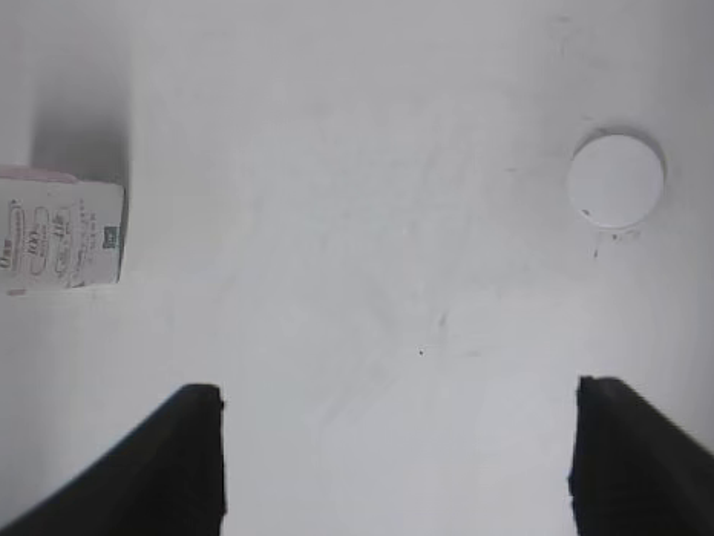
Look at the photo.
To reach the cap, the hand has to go right.
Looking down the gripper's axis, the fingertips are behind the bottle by 20.7cm.
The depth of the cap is 31.7cm.
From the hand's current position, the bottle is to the left.
